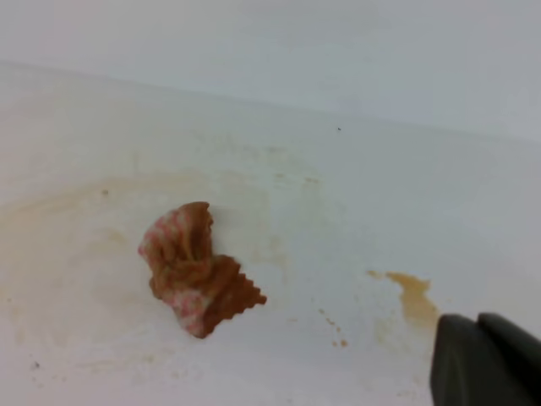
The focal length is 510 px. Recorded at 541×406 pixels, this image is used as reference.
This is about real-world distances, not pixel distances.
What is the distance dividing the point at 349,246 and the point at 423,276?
75 millimetres

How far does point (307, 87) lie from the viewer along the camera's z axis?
0.655 m

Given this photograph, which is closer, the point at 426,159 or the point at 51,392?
the point at 51,392

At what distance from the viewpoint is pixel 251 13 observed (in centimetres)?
60.9

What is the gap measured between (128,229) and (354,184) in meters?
0.251

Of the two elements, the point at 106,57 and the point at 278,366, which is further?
the point at 106,57

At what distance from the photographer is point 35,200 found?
21.05 inches

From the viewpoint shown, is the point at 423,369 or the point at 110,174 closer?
the point at 423,369

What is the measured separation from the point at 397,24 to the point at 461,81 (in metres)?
0.104

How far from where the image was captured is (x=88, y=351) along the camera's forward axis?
0.424 meters

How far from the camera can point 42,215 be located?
0.521m

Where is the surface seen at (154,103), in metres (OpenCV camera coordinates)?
(-0.137, -0.146, 0.661)

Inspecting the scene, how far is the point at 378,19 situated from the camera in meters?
0.579

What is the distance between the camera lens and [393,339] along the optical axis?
1.464 feet

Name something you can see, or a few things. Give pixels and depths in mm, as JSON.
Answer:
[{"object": "small blotch", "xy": [412, 297], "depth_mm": 478}, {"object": "rag", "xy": [195, 268], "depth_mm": 464}]

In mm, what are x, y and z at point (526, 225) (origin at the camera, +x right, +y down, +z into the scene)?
(280, 8, 548)

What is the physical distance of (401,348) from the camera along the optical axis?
0.441 metres

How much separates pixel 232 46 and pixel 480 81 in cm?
29.8
